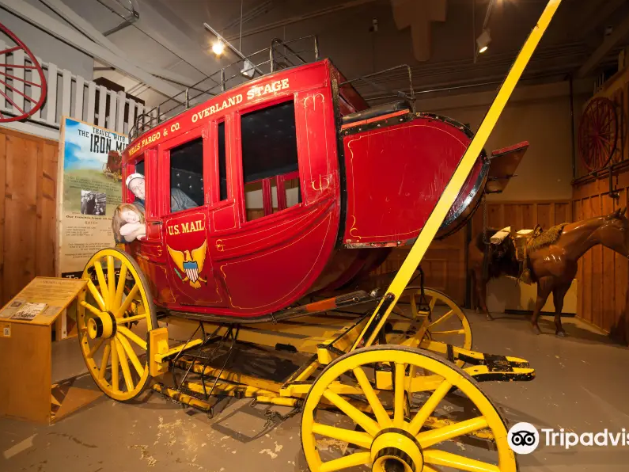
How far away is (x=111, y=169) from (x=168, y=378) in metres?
3.00

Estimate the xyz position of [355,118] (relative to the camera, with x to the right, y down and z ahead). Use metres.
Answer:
(0.22, -0.62, 1.56)

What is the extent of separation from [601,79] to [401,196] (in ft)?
15.7

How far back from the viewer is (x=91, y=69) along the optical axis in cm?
408

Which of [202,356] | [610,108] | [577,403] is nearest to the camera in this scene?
[577,403]

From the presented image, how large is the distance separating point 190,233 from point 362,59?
384 cm

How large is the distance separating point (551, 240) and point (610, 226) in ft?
1.93

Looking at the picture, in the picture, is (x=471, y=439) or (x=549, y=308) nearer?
(x=471, y=439)

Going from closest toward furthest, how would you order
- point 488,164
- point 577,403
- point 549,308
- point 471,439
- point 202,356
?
point 488,164 → point 471,439 → point 577,403 → point 202,356 → point 549,308

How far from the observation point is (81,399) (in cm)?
231

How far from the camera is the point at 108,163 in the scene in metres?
4.18

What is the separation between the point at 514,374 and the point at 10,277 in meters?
4.75

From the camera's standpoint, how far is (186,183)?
3548 mm

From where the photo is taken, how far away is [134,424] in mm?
2029

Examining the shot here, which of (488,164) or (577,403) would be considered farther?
(577,403)

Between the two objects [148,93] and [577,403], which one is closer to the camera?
[577,403]

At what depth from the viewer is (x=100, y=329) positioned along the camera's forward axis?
2266mm

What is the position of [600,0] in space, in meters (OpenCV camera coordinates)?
(3.14, -2.58, 3.12)

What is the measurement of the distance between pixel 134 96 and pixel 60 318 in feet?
11.4

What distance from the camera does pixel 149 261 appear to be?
247 centimetres

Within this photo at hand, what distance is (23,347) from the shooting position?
2.06m

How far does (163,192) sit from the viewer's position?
2.28 meters

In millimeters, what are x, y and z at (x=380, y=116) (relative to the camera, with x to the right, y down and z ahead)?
(339, -600, 1488)
